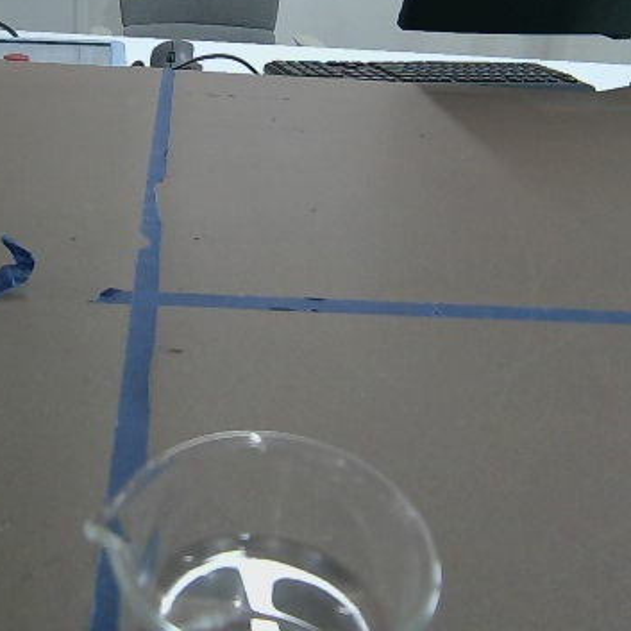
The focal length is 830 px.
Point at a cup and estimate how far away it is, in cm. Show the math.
Location: (245, 531)
Opposite edges: (86, 530), (428, 530)
Span in pixels = 428 - 86 = 342 px
Real span ≈ 8.8 cm
Distance from the camera = focal length · real span / span in pixels = 830 · 8.8 / 342 = 21.4 cm
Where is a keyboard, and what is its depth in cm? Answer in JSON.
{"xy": [412, 68], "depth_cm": 117.6}
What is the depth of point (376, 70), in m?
1.142
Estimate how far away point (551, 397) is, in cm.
27.6
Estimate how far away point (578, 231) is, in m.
0.417
